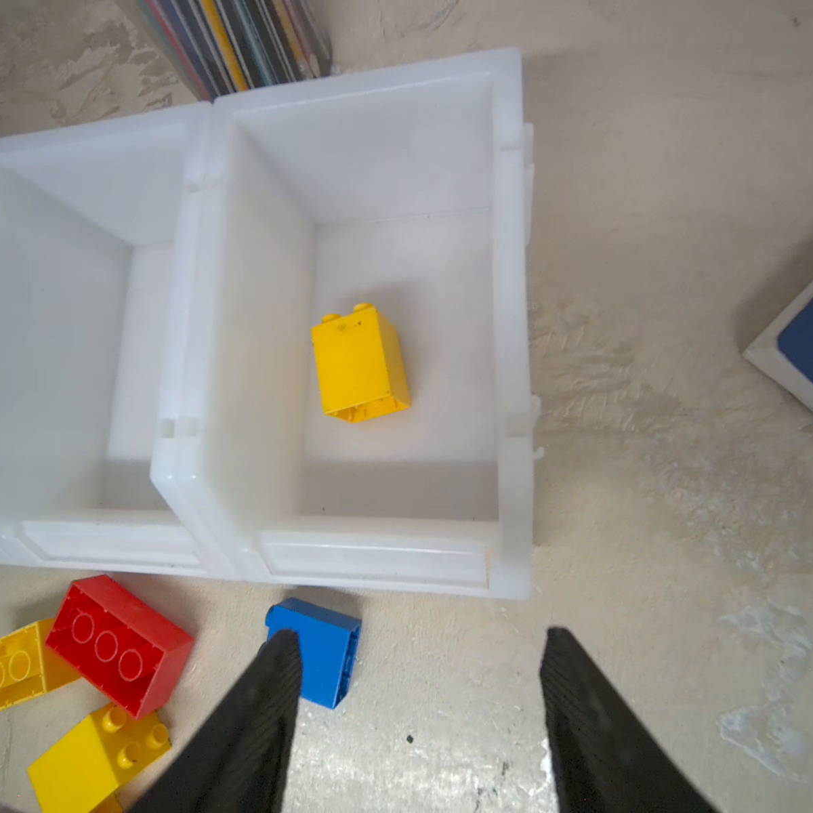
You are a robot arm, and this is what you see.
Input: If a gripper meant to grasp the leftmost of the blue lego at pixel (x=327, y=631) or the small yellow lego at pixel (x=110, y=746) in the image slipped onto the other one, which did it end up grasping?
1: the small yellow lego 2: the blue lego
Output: 2
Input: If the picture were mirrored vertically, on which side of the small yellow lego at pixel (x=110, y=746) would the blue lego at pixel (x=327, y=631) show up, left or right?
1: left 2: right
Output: 2
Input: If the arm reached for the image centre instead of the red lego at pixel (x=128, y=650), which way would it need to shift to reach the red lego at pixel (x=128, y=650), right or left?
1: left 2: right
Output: 1
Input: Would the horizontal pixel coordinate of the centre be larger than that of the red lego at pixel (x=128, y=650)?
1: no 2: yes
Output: 2
